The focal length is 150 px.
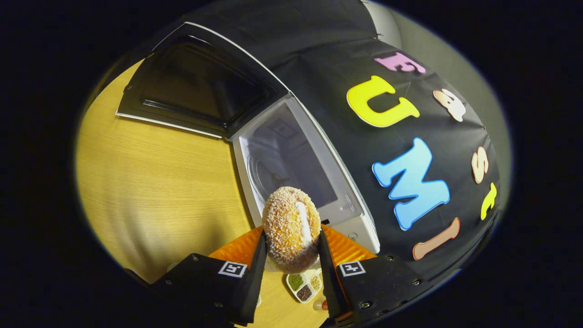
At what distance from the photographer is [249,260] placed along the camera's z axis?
0.075m

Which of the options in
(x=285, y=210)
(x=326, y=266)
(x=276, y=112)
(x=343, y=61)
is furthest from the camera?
(x=343, y=61)

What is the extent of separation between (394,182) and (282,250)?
0.559 m

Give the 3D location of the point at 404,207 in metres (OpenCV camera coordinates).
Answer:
(0.455, 0.187, 0.435)

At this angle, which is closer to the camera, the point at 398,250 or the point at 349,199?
the point at 349,199

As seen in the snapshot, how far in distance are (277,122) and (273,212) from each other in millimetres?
334

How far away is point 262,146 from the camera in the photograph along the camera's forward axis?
1.455 feet

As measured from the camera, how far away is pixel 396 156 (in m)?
0.482

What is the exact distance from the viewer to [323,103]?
0.626m

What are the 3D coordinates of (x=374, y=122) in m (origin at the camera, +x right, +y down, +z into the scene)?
(0.360, -0.219, 0.533)

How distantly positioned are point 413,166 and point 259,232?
0.625 meters

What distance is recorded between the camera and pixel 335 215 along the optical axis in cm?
19.1

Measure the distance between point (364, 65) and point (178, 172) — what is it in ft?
3.203

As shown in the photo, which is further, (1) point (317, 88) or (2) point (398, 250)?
(1) point (317, 88)

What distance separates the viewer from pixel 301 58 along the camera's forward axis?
1.889 feet

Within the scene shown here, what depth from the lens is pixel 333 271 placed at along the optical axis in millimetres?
63

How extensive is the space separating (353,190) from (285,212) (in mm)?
130

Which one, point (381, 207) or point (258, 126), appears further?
point (381, 207)

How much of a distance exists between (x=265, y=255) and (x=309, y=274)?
1.143 feet

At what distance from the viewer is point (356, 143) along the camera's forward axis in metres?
0.559

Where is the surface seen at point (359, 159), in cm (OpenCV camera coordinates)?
(27.6, -3.5, 54.7)

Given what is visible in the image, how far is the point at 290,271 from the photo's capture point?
0.096 m

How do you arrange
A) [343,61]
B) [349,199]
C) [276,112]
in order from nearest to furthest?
[349,199] → [276,112] → [343,61]
